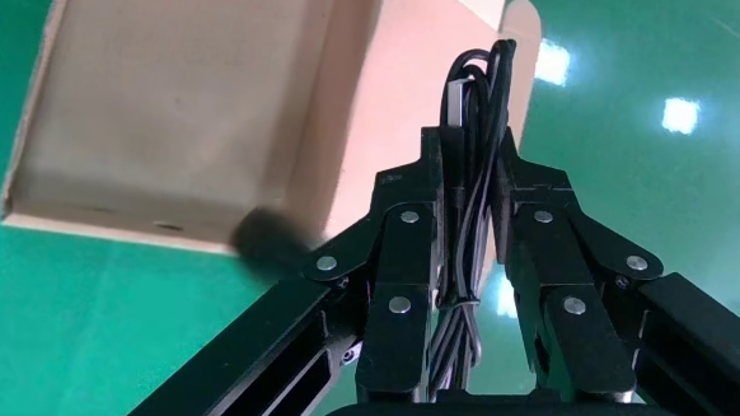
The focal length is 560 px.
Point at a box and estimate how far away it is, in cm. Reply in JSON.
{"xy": [185, 48], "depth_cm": 35.8}
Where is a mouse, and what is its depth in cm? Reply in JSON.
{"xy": [266, 237], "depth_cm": 39.6}
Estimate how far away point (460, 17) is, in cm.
48.4
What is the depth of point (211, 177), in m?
0.372
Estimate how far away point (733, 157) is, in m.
0.789
